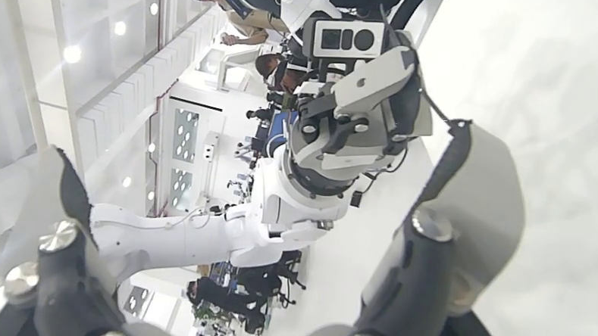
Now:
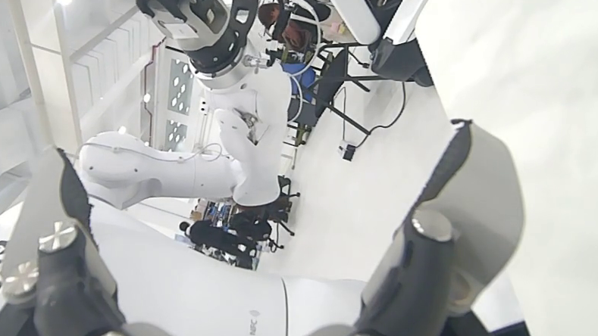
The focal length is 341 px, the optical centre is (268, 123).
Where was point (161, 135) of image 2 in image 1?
[166, 184]
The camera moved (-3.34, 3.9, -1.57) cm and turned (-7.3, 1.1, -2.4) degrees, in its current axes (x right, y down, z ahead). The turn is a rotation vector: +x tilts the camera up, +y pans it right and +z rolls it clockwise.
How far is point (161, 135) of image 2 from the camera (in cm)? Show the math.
Same point in image 1: (166, 184)
Lens distortion: small
Corrected for the turn = (166, 184) rotated by (7.3, -1.1, 2.4) degrees = (159, 136)
Shift in x = 159 − 161 = -2 px, too small to triangulate
Depth ≈ 538.2 cm
